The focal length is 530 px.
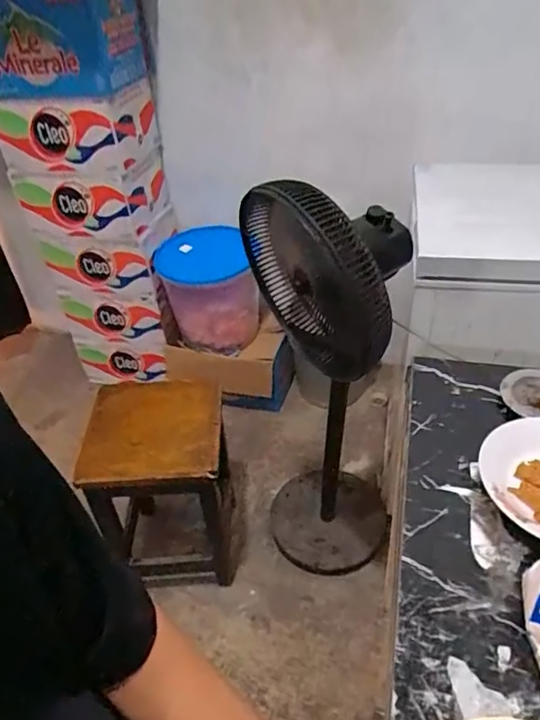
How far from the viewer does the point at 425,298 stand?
1.051 metres

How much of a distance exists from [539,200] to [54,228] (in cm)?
127.3

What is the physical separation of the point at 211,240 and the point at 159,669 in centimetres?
138.8

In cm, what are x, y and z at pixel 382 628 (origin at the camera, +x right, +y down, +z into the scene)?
(27.1, 64.7, 128.6)

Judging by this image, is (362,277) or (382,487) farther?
(382,487)

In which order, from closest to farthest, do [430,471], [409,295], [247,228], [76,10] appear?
[430,471] → [247,228] → [409,295] → [76,10]

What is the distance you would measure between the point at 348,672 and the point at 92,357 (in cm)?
126.7

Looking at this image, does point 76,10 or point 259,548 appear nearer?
point 76,10

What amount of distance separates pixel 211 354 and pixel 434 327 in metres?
0.847

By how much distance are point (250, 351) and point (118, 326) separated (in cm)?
44.5

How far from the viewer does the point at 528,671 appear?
521mm

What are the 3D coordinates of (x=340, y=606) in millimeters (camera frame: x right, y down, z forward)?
(177, 621, 1346)

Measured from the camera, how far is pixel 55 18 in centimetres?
117.3

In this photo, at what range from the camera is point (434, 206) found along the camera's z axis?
1.328 metres

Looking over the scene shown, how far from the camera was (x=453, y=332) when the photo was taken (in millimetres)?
1083

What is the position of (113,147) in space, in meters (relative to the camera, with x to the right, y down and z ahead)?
(-0.406, -0.549, 1.383)

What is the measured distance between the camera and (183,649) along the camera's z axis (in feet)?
1.320

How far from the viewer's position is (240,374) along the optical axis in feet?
5.675

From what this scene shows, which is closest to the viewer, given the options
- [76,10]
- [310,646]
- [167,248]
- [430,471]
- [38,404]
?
[430,471]

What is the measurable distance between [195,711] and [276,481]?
1254 mm

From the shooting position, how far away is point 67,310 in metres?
1.771

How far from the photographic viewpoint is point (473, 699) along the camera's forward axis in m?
0.510

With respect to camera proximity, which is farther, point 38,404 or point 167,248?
point 38,404
